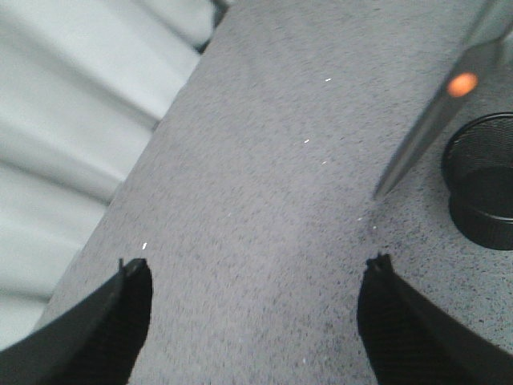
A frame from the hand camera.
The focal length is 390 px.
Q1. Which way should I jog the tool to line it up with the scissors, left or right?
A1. right

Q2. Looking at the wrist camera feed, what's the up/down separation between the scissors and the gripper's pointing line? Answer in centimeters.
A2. 6.5 centimetres up

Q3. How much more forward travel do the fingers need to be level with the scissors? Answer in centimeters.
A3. 9.6 centimetres

